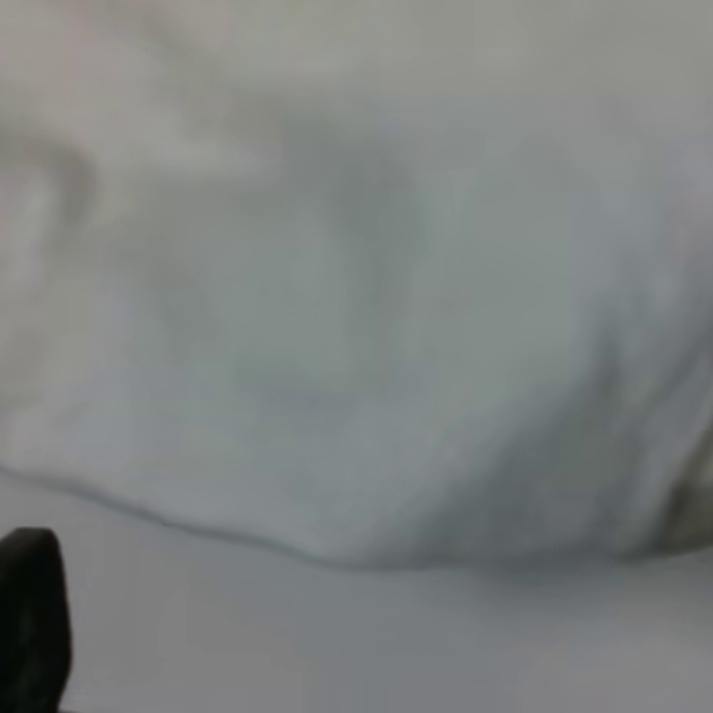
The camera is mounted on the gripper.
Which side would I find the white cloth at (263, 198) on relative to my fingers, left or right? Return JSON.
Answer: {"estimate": "left"}
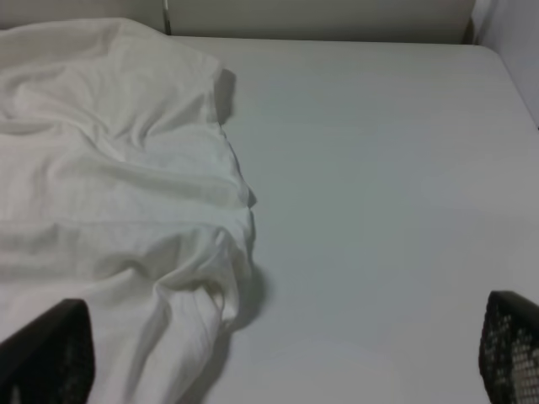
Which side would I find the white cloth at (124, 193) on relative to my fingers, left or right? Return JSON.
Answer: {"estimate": "left"}
